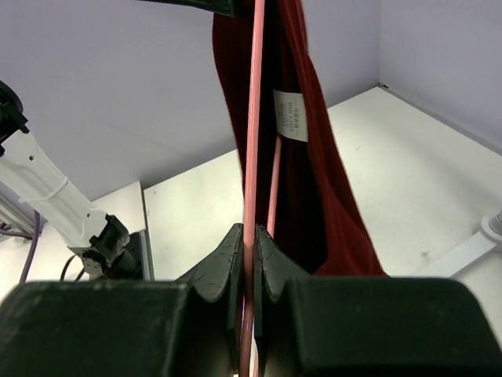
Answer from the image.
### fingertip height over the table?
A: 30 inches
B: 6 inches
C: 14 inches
C

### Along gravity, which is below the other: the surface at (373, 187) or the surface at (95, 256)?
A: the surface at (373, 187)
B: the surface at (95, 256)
A

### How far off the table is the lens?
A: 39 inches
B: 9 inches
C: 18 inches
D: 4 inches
C

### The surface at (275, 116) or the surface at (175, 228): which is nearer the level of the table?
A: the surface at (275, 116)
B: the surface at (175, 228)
B

